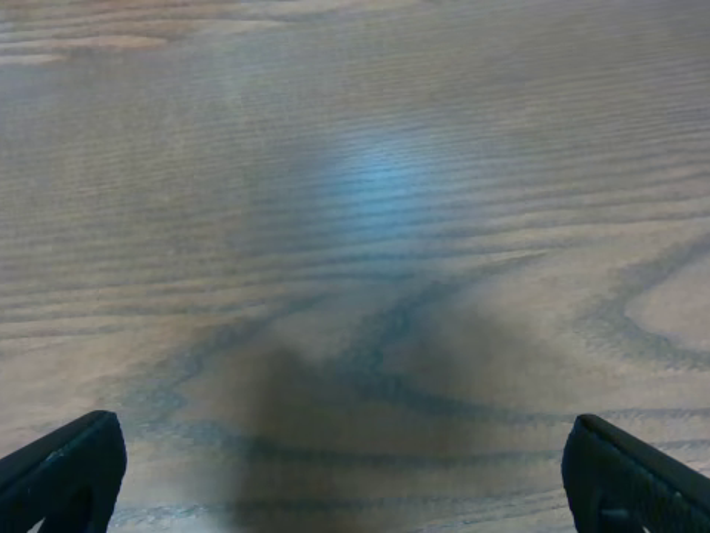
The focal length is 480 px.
the spot at (30, 48) or the spot at (561, 157) in front:
the spot at (561, 157)
depth reading for the spot at (401, 327):
8 inches
depth reading for the spot at (636, 173):
10 inches
